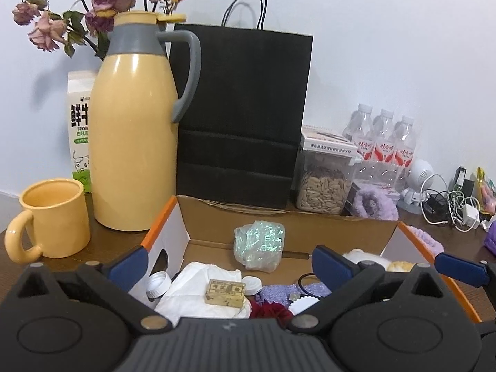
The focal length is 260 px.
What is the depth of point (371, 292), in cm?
7.4
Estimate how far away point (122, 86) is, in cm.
29.7
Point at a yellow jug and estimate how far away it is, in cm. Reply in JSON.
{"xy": [132, 147], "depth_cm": 32.4}
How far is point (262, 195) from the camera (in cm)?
49.3
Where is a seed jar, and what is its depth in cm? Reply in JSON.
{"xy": [325, 178], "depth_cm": 46.7}
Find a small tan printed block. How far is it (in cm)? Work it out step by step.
Location: (225, 292)
Edges: (205, 290), (245, 296)
Size in pixels = √((245 - 205)² + (296 - 290)²) = 40 px
Physical size ≈ 3.3 cm
Depth = focal length × physical size / size in pixels = 260 × 3.3 / 40 = 21.4 cm
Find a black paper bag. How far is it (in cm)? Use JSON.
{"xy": [242, 116], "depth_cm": 45.5}
